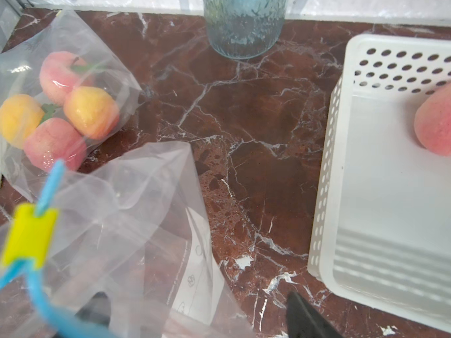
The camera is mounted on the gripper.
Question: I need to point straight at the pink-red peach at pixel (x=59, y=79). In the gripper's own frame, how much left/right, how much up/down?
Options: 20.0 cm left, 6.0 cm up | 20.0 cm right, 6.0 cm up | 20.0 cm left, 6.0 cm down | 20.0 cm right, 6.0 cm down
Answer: 20.0 cm left, 6.0 cm up

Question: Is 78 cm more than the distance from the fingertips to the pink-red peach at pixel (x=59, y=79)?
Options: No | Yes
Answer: Yes

